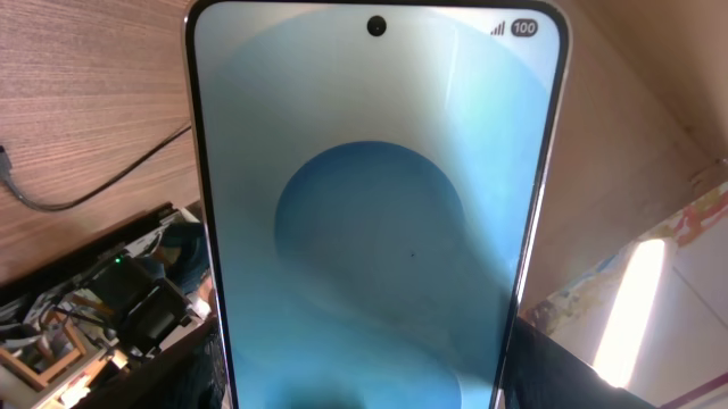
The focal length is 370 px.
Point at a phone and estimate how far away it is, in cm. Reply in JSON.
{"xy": [375, 106], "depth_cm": 7.2}
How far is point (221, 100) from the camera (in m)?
0.07
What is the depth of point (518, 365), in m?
0.08
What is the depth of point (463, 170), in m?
0.08
